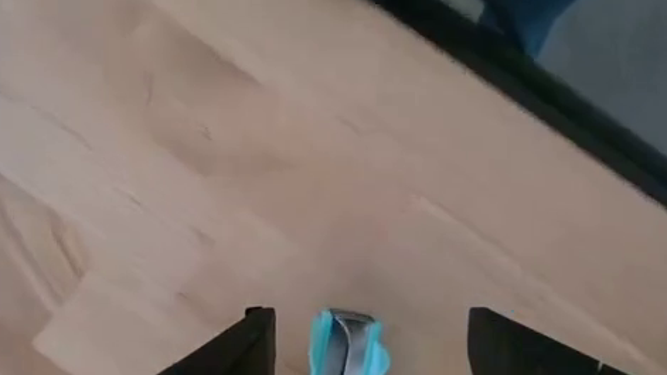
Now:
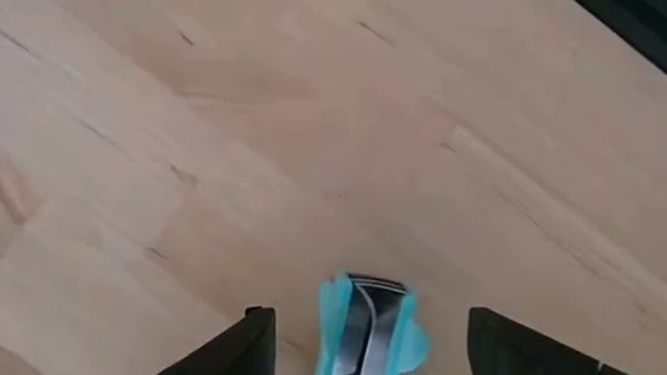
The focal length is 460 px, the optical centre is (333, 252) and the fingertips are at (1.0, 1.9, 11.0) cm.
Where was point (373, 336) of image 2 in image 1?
[350, 356]
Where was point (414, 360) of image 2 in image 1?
[379, 373]
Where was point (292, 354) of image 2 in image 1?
[289, 374]
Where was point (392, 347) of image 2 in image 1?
[365, 364]
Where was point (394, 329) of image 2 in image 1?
[366, 350]
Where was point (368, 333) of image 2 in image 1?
[346, 354]
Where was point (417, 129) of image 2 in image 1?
[383, 198]
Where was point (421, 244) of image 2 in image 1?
[388, 285]
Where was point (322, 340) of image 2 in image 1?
[311, 361]
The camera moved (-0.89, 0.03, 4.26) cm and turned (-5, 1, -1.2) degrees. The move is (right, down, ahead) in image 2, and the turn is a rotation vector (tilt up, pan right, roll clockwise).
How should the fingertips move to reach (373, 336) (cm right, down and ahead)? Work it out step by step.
In image 1: (350, 356)
Lens distortion: small
Corrected for the turn = (350, 356) rotated by (5, -1, 1.2) degrees = (340, 315)
Shift in x = 340 - 373 = -33 px
Pixels from centre = 340 - 333 = 7 px
Depth = (focal length * move right - pixels from centre * move ahead) / shift = (460 * (-0.89) - 7 * 4.26) / (-33) = (-409.4 - 29.82) / (-33) = -439.22 / (-33) = 13.3 cm
Right of the camera = (x - centre x) * depth / focal length = (373 - 333) * 13.3 / 460 = 1.2 cm
Down from the camera = (y - centre y) * depth / focal length = (336 - 252) * 13.3 / 460 = 2.4 cm
Offset = (right, down, depth) - fingertips = (1.2, 2.4, 13.3) - (1.0, 1.9, 11.0) = (0.2, 0.5, 2.3) cm
Between the fingers? no
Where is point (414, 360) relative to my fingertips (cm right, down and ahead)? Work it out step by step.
In image 1: (379, 373)
Lens distortion: small
Corrected for the turn = (379, 373) rotated by (5, -1, 1.2) degrees = (368, 332)
Shift in x = 368 - 414 = -46 px
Pixels from centre = 368 - 333 = 35 px
Depth = (focal length * move right - pixels from centre * move ahead) / shift = (460 * (-0.89) - 35 * 4.26) / (-46) = (-409.4 - 149.1) / (-46) = -558.5 / (-46) = 12.1 cm
Right of the camera = (x - centre x) * depth / focal length = (414 - 333) * 12.1 / 460 = 2.1 cm
Down from the camera = (y - centre y) * depth / focal length = (360 - 252) * 12.1 / 460 = 2.8 cm
Offset = (right, down, depth) - fingertips = (2.1, 2.8, 12.1) - (1.0, 1.9, 11.0) = (1.1, 0.9, 1.1) cm
Between the fingers? maybe
